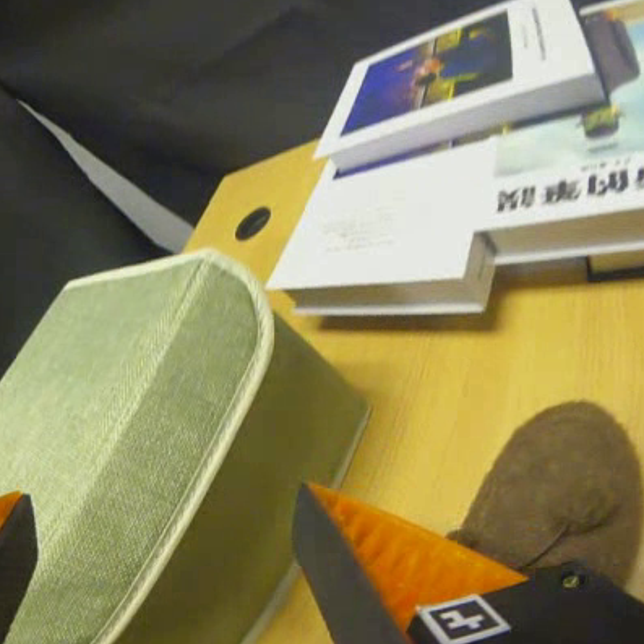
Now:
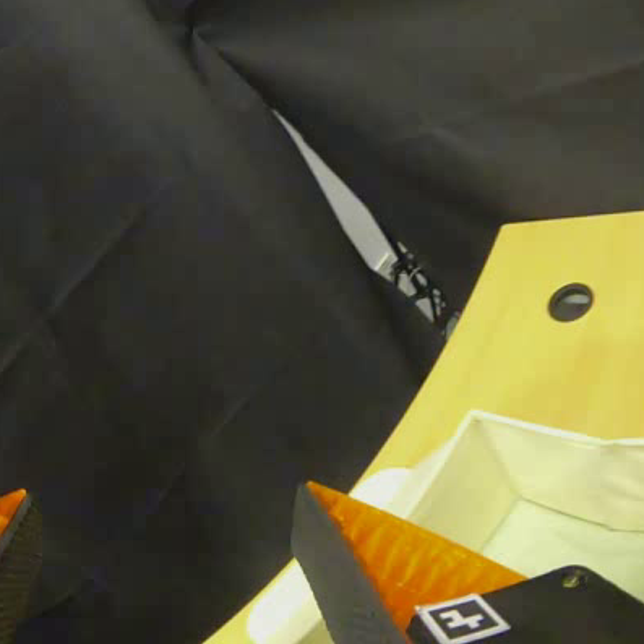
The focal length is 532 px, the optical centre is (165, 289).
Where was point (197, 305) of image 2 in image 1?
out of view
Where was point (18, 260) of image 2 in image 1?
out of view
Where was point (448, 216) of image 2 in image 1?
[194, 180]
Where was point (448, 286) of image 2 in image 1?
hidden
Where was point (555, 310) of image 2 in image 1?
[241, 233]
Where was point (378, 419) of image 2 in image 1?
hidden
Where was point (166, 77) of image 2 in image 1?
out of view
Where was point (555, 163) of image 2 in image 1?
[254, 114]
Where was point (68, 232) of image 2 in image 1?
out of view
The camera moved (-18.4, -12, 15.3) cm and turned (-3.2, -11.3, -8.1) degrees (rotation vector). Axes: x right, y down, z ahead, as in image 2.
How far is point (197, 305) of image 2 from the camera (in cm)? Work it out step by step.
Same point in image 1: out of view, so can't triangulate
Depth ≈ 83.7 cm
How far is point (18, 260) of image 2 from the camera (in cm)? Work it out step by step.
Same point in image 1: out of view, so can't triangulate
Depth ≈ 74.4 cm
